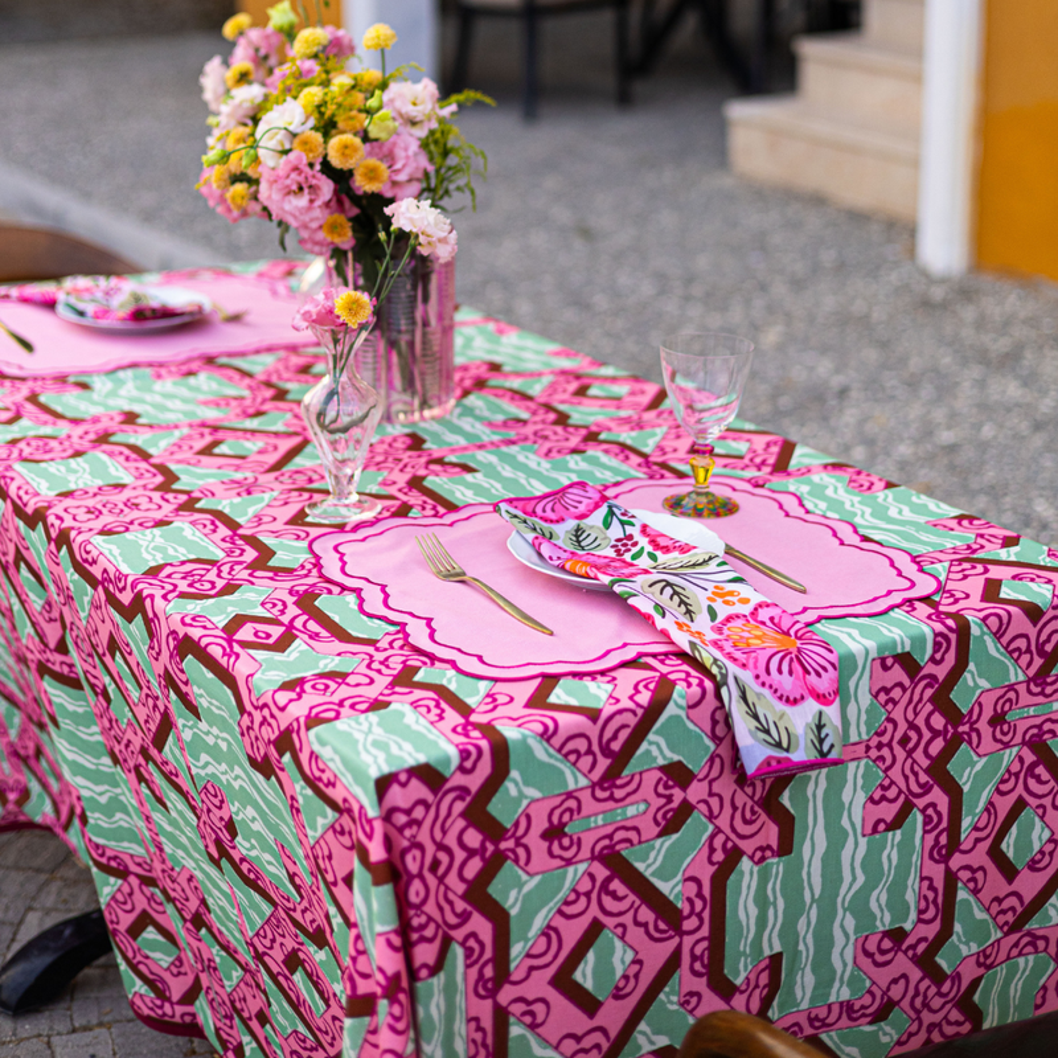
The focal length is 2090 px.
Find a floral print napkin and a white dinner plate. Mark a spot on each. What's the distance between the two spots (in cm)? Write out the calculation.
Floral print napkin: at (702, 622), depth: about 153.3 cm
White dinner plate: at (647, 516), depth: about 169.5 cm
Difference across the image: about 8.5 cm
Depth difference = 169.5 - 153.3 = 16.2 cm
Total distance = sqrt(difference across the image^2 + depth difference^2) = sqrt(8.5^2 + 16.2^2) = 18.3 cm
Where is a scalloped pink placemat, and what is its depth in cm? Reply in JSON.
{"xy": [595, 611], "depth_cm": 157.9}
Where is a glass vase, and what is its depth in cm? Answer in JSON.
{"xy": [341, 427], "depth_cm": 172.6}
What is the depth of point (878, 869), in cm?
159.2
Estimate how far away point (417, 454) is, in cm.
191.4
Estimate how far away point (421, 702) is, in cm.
145.5
